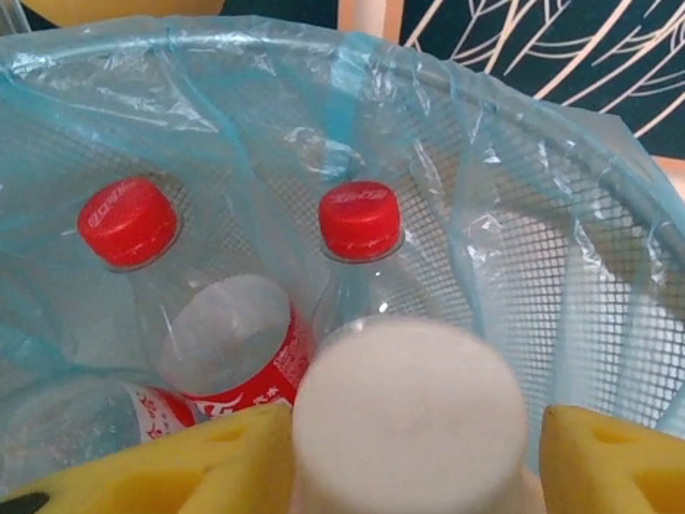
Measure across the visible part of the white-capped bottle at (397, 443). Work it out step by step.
True size ≈ 3.2 cm
Endpoints: (293, 443), (526, 443)
Apparent size = 526 − 293 = 233 px
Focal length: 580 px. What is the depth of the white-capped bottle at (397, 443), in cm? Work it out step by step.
Depth = focal length × true size / apparent size = 580 × 3.2 / 233 = 8.0 cm
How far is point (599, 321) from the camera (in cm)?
18.5
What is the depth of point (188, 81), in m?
0.196
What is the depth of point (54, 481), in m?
0.067
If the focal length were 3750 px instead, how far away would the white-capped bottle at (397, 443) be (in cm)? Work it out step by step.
Depth = focal length × true size / apparent size = 3750 × 3.2 / 233 = 51.5 cm
